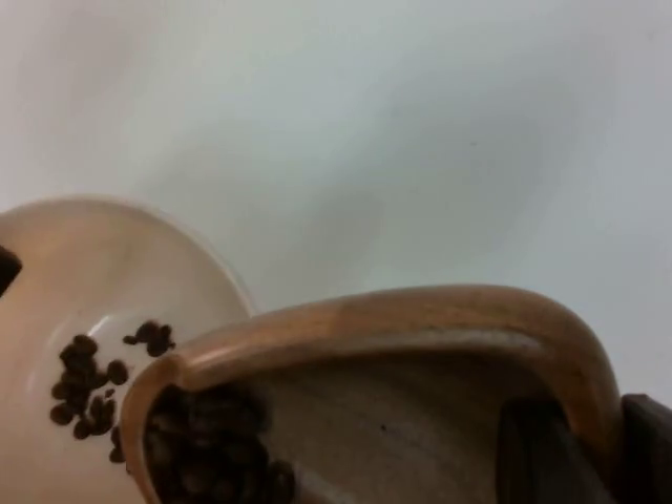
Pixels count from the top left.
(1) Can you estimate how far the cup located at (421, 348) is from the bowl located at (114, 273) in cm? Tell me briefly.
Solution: ~26.2 centimeters
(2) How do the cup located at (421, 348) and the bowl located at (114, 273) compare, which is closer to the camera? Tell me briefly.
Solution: Pretty sure it's the cup.
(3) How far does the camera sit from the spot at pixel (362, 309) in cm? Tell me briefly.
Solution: About 12.0 centimeters.
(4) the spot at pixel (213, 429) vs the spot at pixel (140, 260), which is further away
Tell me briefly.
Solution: It's the spot at pixel (140, 260).
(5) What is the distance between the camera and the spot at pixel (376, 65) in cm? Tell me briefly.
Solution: Around 35.6 centimeters.
